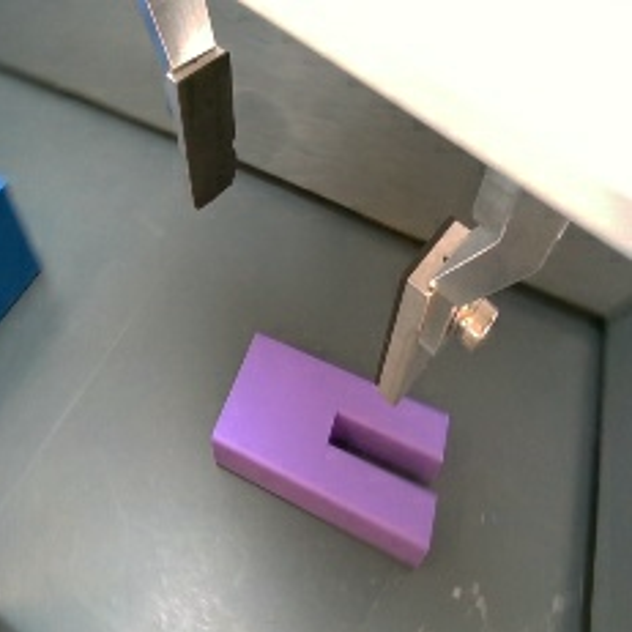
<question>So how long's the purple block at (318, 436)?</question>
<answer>~100 mm</answer>
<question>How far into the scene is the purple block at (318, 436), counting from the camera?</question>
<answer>~196 mm</answer>
